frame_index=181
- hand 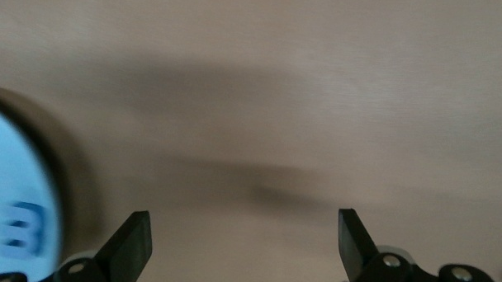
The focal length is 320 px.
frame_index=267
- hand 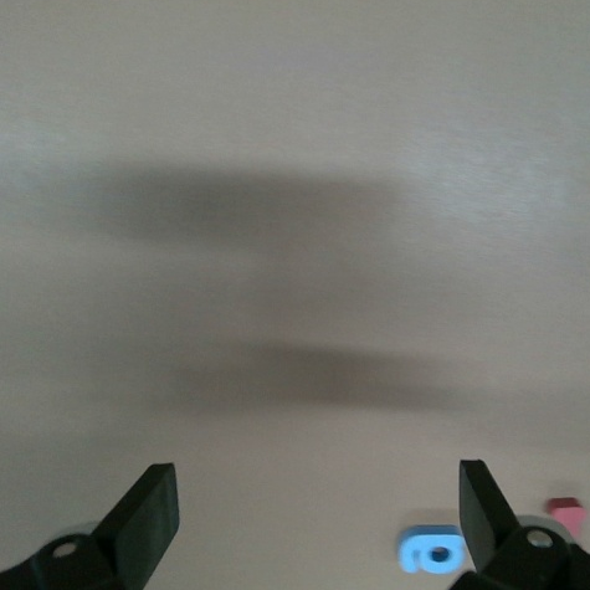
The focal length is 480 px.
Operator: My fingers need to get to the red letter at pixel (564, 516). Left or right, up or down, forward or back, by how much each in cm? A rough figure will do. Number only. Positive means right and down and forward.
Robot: 12, 6, 7
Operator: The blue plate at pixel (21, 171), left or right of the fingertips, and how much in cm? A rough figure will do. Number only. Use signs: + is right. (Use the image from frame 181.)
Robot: -16
